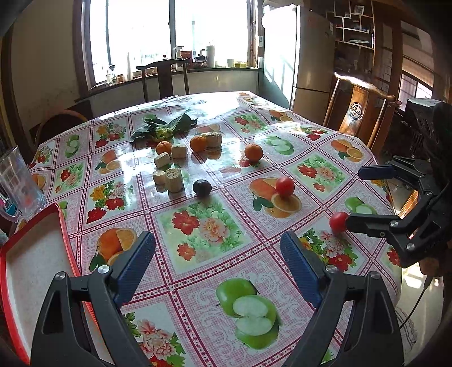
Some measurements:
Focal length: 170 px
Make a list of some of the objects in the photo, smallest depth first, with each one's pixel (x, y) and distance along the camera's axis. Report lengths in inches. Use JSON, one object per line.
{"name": "orange fruit", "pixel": [108, 243], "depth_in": 7.7}
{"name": "orange fruit", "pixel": [126, 237], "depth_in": 8.1}
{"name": "red tomato", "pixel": [285, 186], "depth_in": 9.8}
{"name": "dark round fruit", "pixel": [201, 187], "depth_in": 10.1}
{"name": "beige cut vegetable chunk", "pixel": [174, 184], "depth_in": 10.2}
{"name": "beige cut vegetable chunk", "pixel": [159, 176], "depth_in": 10.9}
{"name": "beige cut vegetable chunk", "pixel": [163, 159], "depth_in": 12.5}
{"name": "orange fruit", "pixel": [254, 152], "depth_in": 12.7}
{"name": "orange fruit", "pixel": [113, 165], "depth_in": 13.1}
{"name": "beige cut vegetable chunk", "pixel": [178, 151], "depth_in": 13.2}
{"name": "orange fruit", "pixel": [163, 146], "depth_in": 13.3}
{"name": "orange fruit", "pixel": [198, 143], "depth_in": 13.8}
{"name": "orange fruit", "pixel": [110, 155], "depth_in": 14.1}
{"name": "beige cut vegetable chunk", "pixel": [214, 139], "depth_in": 14.3}
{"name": "wooden chair", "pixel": [163, 67], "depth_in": 46.3}

